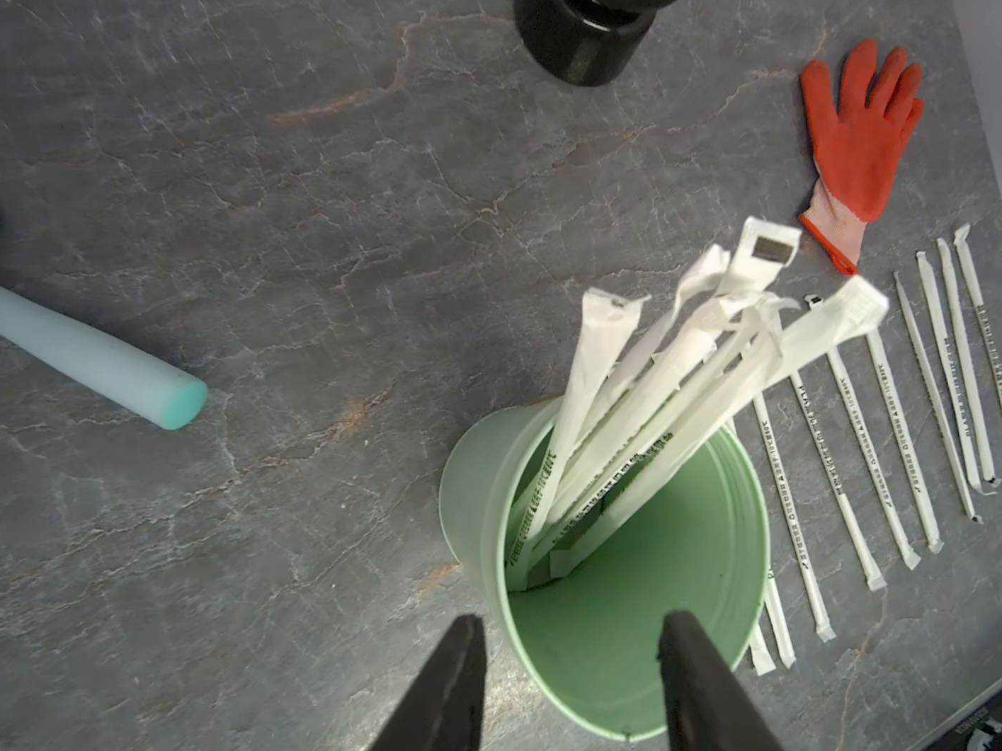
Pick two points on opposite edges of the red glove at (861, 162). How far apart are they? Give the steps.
Actual span ≈ 18.6 cm
Endpoints: (861, 241), (862, 41)
Span in the image = √((862 - 861)² + (241 - 41)²) = 200 px
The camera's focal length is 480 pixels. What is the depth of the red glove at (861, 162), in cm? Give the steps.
Depth = focal length × actual span / span in the image = 480 × 18.6 / 200 = 44.6 cm
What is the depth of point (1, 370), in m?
0.225
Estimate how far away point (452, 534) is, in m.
0.272
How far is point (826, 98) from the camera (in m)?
0.424
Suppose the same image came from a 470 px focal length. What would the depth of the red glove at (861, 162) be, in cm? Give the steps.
Depth = focal length × actual span / span in the image = 470 × 18.6 / 200 = 43.7 cm
